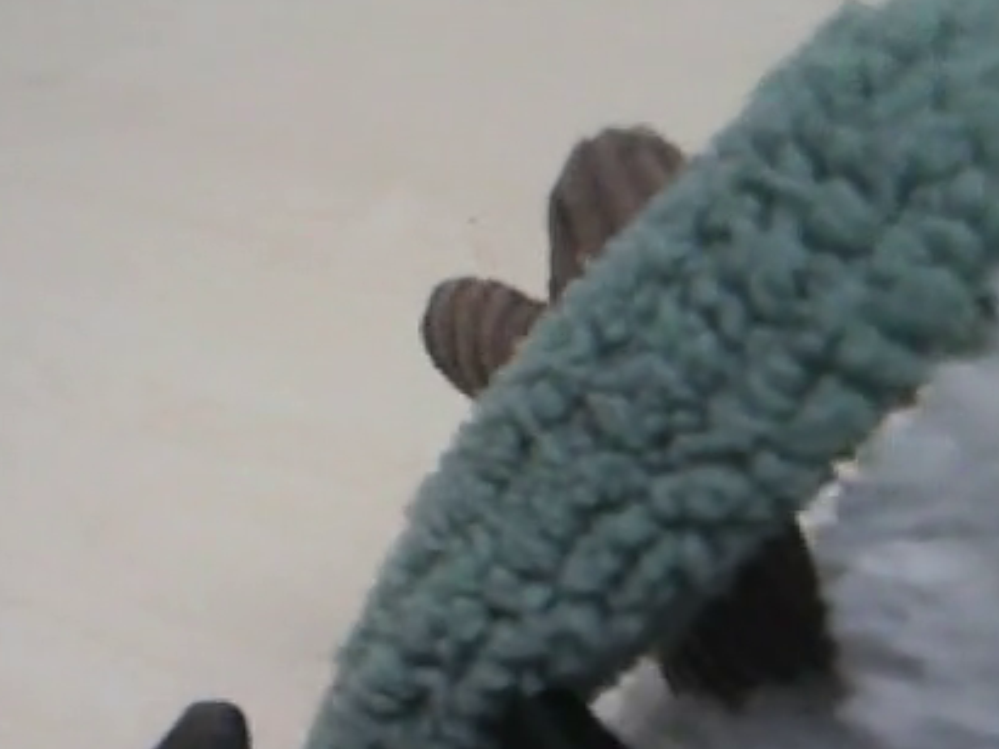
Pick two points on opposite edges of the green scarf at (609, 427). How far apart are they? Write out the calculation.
Physical size ≈ 2.4 cm
Endpoints: (524, 346), (748, 559)
Size in pixels = √((748 − 524)² + (559 − 346)²) = 309 px
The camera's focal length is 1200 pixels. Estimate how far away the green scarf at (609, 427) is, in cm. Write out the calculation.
Depth = focal length × physical size ÷ size in pixels = 1200 × 2.4 ÷ 309 = 9.3 cm
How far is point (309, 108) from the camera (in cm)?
36.1
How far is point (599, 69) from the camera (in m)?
0.35
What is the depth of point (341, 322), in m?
0.31
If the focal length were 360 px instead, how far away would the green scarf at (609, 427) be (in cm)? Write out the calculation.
Depth = focal length × physical size ÷ size in pixels = 360 × 2.4 ÷ 309 = 2.8 cm
